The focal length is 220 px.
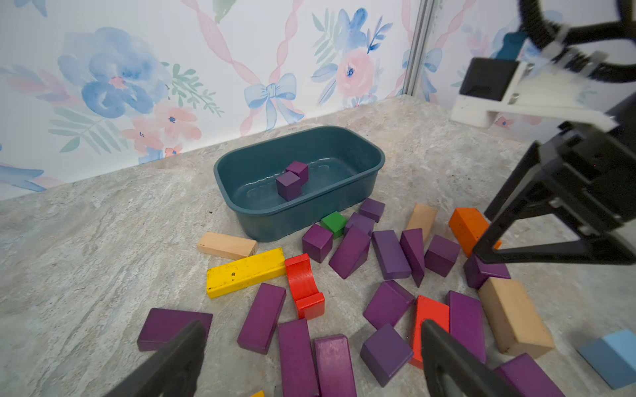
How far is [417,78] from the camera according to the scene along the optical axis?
754 millimetres

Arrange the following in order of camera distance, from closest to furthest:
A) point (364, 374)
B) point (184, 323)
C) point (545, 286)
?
point (364, 374), point (184, 323), point (545, 286)

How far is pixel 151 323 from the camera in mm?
211

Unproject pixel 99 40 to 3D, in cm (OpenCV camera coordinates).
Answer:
(-36.2, -25.6, 37.7)

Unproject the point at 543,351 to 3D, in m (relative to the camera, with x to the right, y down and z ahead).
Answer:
(0.195, 0.120, 0.189)

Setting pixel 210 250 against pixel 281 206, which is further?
pixel 210 250

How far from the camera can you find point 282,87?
22.53 inches

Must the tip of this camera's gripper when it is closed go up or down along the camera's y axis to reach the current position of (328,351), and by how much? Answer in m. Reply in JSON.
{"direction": "down", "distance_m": 0.071}

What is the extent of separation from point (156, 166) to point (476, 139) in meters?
0.69

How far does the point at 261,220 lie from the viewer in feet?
0.87

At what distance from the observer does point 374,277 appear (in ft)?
0.87

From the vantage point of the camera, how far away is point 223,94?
0.51 m

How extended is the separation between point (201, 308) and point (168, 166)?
0.33 m

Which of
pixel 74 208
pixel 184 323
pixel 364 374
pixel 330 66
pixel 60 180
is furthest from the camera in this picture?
pixel 330 66

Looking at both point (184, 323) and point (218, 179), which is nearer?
point (184, 323)

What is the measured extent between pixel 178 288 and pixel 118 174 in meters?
0.32

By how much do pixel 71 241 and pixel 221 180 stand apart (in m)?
0.23

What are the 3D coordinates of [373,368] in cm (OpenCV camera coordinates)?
(5.1, 13.5, 19.1)

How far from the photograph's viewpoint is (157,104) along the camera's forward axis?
45.9cm

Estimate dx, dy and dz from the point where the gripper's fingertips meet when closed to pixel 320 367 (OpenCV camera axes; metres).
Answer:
(0.006, 0.080, 0.092)

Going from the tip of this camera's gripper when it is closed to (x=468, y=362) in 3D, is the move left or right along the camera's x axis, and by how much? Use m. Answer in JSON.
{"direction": "right", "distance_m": 0.047}

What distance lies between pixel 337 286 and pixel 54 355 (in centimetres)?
28.4

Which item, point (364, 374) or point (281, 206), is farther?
point (281, 206)

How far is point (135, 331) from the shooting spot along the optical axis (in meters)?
0.23

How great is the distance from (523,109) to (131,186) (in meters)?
0.54

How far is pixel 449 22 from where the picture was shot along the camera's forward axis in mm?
632

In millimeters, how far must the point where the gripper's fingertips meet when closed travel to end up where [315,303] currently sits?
129
